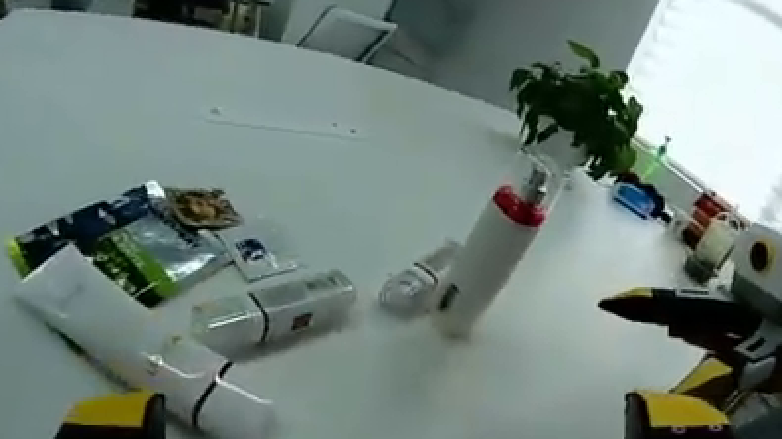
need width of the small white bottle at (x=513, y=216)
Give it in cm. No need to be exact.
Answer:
4 centimetres
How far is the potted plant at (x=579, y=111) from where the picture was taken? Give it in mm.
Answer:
912 millimetres
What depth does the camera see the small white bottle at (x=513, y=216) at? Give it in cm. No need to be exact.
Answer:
30 centimetres
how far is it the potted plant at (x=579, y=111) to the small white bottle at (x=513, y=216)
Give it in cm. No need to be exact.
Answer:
75 centimetres
